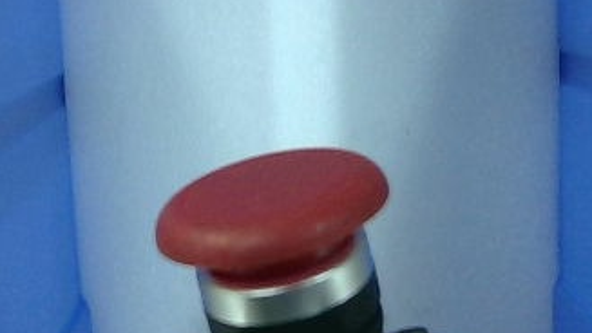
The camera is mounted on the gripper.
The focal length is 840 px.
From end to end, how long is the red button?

~4.1 cm.

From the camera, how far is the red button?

~13.8 cm.

